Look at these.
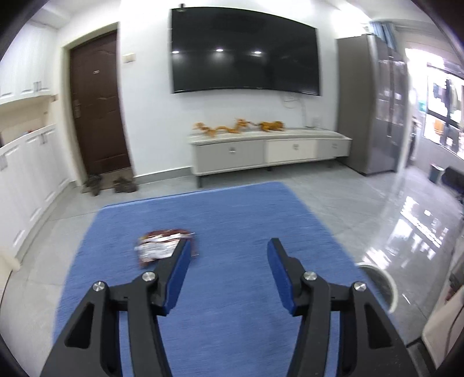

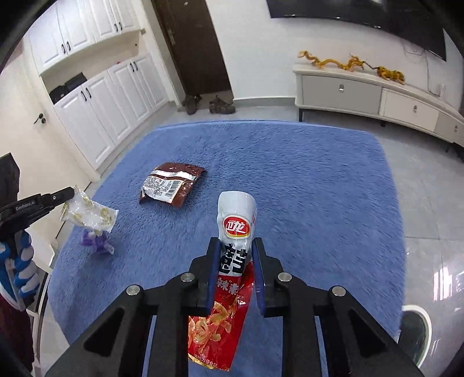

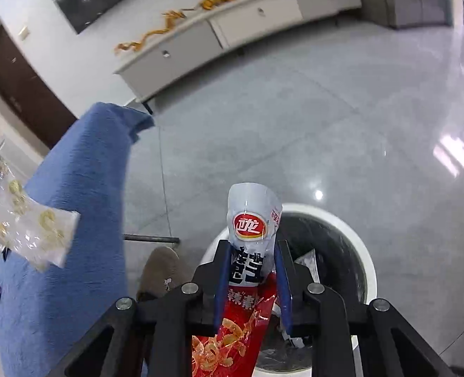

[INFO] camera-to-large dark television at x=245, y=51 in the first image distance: 3.9 ft
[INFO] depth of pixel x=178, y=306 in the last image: 0.2 ft
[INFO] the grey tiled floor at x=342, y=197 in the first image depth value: 4.2 ft
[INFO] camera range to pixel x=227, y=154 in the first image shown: 4.7 ft
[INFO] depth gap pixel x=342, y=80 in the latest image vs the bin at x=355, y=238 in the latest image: 1.8 ft
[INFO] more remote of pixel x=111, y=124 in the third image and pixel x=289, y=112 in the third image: pixel x=289, y=112 in the third image
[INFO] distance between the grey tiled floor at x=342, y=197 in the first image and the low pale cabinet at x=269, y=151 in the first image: 2.5 ft
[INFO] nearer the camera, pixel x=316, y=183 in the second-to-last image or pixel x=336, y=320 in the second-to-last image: pixel x=336, y=320 in the second-to-last image
